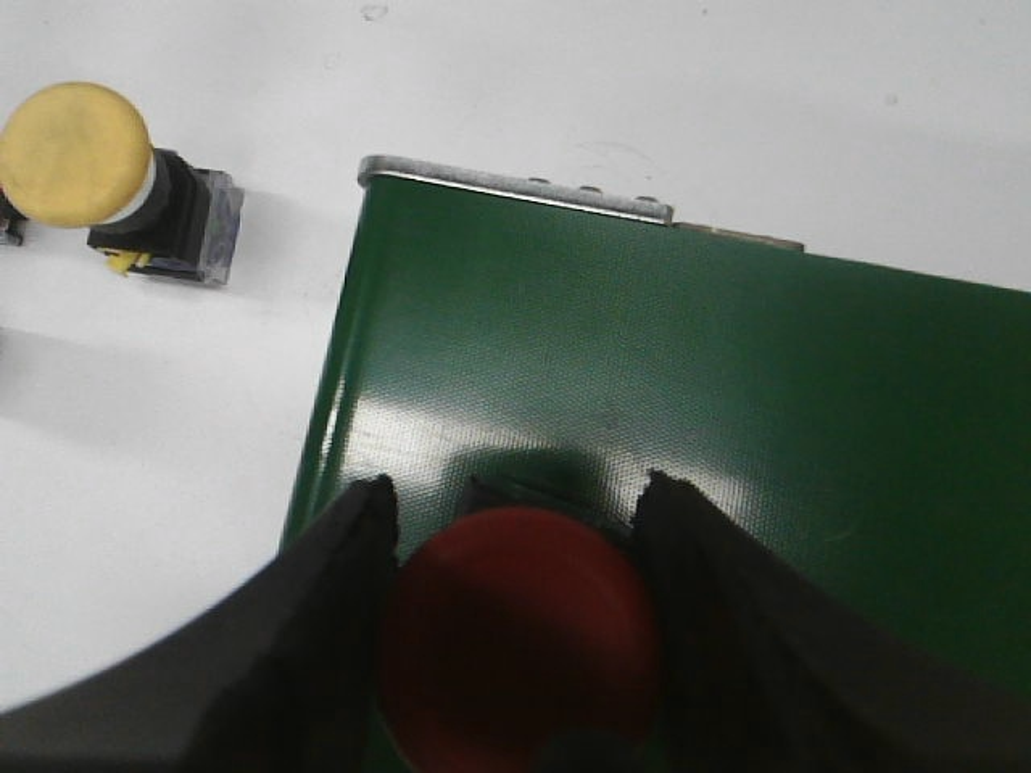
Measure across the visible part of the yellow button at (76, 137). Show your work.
Actual size: about 3.6 cm
Opposite edges: (76, 82), (76, 226)
Apparent size = 226 - 82 = 144 px
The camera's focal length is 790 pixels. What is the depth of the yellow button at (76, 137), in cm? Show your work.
Distance = focal length * actual size / apparent size = 790 * 3.6 / 144 = 19.8 cm
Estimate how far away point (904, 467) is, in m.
0.18
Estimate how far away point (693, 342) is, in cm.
19.2
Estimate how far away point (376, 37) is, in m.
0.28
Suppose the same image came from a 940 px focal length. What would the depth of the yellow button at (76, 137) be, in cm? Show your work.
Distance = focal length * actual size / apparent size = 940 * 3.6 / 144 = 23.5 cm
